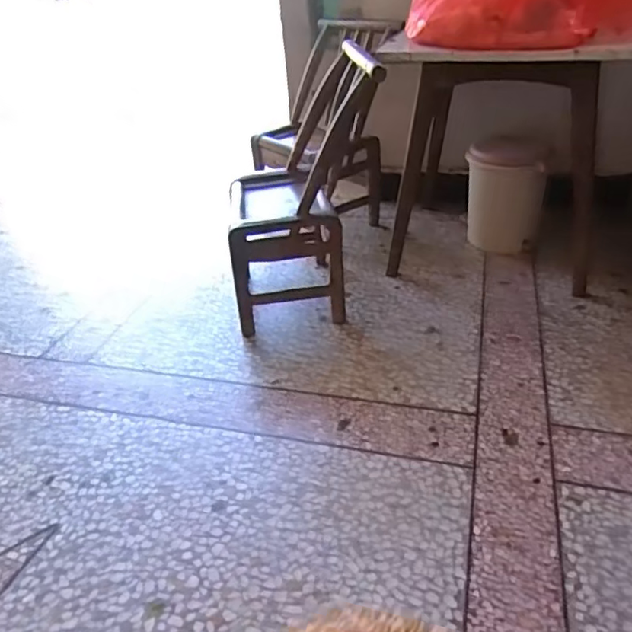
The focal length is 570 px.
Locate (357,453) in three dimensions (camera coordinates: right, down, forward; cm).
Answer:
(8.2, 27.2, 112.9)

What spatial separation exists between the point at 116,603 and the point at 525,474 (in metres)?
0.735

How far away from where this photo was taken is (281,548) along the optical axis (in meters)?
0.949

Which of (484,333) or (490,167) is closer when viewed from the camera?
(484,333)

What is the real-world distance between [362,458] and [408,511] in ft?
0.489

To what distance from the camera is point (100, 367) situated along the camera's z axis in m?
1.442

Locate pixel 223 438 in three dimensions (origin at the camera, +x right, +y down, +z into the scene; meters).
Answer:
(-0.192, 0.253, 1.181)

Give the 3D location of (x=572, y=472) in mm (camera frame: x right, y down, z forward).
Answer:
(472, 288, 1051)

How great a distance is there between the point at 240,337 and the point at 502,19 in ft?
3.224

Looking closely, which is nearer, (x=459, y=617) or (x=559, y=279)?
(x=459, y=617)

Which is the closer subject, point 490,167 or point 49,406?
point 49,406

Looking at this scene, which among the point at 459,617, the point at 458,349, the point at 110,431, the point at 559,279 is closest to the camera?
the point at 459,617

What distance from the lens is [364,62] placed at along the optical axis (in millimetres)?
1365

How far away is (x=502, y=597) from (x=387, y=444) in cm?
35.1

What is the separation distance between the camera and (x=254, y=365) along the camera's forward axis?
1.378 m

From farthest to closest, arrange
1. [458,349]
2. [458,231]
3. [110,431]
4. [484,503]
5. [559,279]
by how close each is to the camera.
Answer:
[458,231] > [559,279] > [458,349] > [110,431] > [484,503]

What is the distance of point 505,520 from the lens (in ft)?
3.198

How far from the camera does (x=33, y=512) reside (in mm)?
1056

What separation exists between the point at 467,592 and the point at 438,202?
5.120ft

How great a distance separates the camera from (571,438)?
3.689 feet

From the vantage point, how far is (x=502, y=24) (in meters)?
1.306

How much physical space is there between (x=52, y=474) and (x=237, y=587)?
18.85 inches

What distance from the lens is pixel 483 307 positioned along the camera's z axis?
155.7 cm
